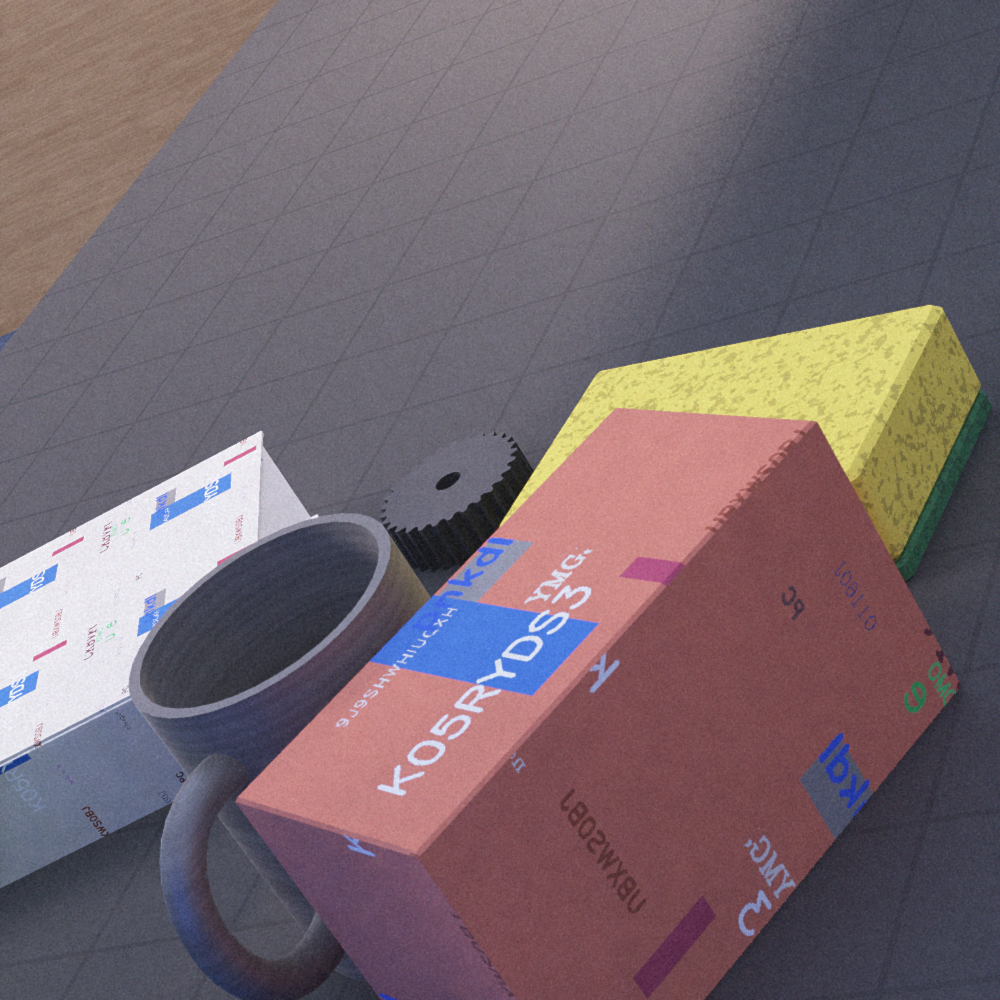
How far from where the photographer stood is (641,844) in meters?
0.512

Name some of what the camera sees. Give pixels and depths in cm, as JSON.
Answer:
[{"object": "box", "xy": [613, 725], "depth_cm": 50.5}]

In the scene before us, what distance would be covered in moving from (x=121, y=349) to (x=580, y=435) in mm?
379

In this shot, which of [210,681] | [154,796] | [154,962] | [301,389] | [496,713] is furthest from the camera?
[301,389]

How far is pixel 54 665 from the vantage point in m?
0.726

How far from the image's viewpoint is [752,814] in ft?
1.739

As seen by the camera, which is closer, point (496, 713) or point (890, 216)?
point (496, 713)

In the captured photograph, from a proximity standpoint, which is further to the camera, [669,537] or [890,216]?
[890,216]

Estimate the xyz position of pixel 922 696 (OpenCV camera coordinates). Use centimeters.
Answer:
(9.2, 4.3, 55.9)

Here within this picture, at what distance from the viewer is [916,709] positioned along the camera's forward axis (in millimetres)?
558

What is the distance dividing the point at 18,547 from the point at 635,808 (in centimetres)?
44.3

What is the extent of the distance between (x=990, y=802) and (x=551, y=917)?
99mm

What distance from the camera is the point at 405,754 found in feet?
1.667

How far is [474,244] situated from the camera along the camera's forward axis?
3.009 feet

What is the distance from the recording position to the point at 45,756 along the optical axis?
69.4 centimetres

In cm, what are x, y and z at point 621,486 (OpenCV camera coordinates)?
(2.6, -0.3, 55.2)

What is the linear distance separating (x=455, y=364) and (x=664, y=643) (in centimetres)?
34.2

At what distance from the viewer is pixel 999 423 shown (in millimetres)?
647
